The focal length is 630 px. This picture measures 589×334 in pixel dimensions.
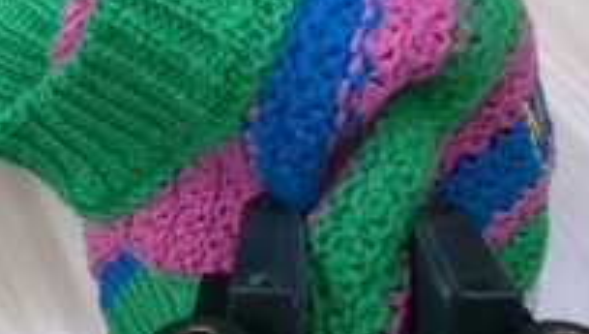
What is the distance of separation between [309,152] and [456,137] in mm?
27

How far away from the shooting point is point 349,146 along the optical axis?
0.09 m

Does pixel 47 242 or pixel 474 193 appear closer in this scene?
pixel 474 193

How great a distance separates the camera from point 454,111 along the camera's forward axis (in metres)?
0.09

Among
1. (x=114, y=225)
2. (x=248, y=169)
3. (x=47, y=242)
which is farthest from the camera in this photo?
(x=47, y=242)

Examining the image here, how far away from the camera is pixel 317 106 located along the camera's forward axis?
0.09 m

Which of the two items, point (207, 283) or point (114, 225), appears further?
point (114, 225)

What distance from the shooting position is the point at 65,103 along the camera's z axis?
9.8 centimetres

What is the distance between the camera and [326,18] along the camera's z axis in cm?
8.5

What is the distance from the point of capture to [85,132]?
10.1cm

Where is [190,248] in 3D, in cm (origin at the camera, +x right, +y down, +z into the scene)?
(-1.8, 1.4, 10.8)

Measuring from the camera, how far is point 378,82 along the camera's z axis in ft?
0.28

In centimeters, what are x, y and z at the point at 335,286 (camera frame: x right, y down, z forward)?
(0.6, 1.6, 8.6)

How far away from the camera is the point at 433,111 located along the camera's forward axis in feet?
0.31

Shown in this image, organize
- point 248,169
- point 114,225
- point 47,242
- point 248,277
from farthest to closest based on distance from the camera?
point 47,242 > point 114,225 > point 248,169 > point 248,277

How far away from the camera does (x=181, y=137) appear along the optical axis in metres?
0.10

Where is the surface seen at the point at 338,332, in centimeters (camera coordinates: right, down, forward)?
(0.6, 2.3, 8.5)

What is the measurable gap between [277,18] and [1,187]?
0.676 feet

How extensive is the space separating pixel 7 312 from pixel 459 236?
196 mm

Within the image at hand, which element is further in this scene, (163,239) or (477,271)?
(163,239)

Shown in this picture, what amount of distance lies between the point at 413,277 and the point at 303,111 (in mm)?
28

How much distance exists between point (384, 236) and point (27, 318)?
0.595 feet

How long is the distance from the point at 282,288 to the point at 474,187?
0.05 meters
